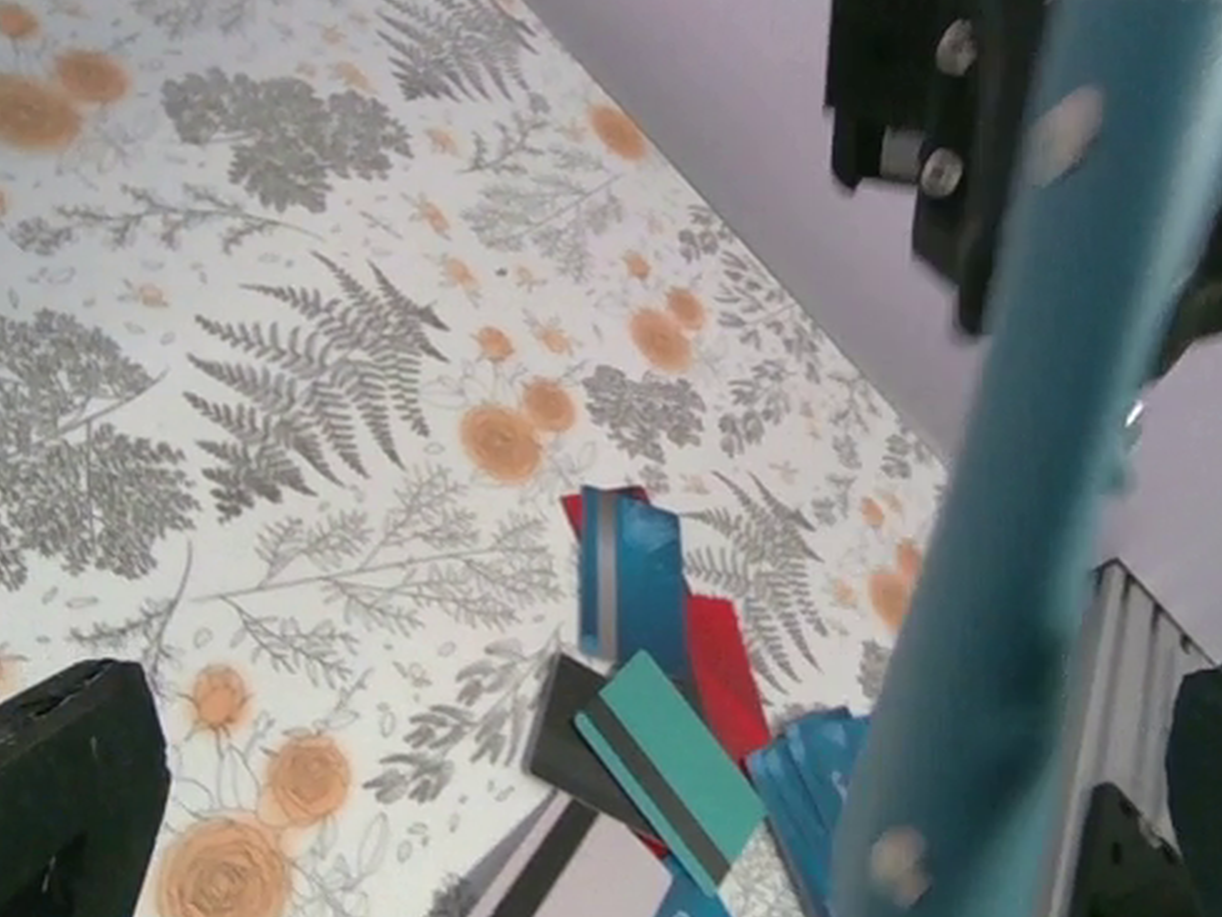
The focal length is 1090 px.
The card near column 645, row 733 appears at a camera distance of 43.9cm.
